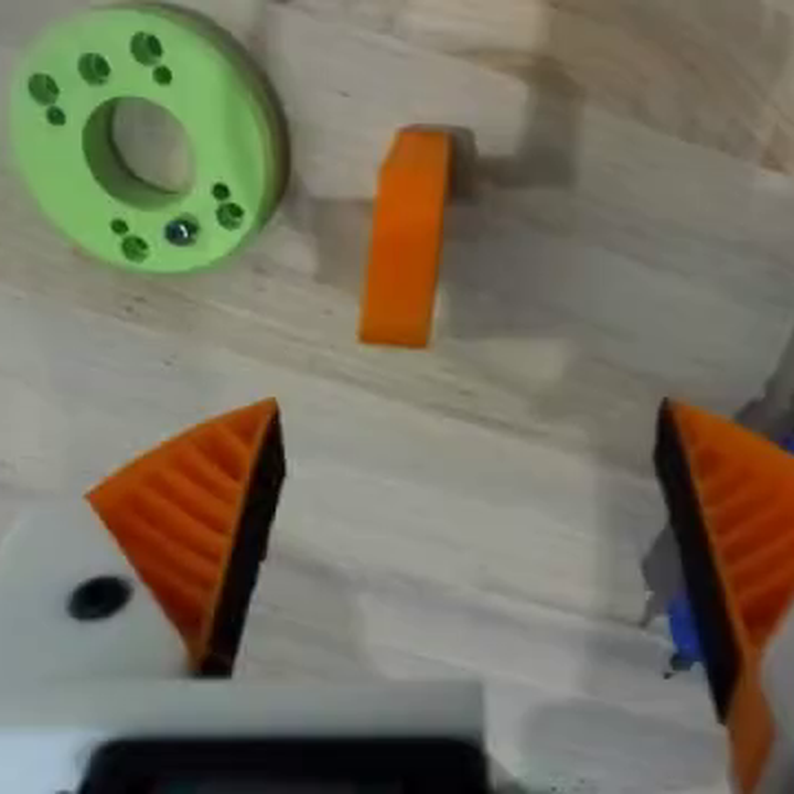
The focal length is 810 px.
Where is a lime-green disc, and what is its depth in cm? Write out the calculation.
Position in the image: (122, 54)
Edges: (14, 140), (283, 140)
Size in the image = 283 - 14 = 269 px
Actual size: about 8.9 cm
Depth = focal length * actual size / size in the image = 810 * 8.9 / 269 = 26.8 cm
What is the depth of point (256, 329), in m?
0.32
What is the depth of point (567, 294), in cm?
31.1
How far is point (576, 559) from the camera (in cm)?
37.9
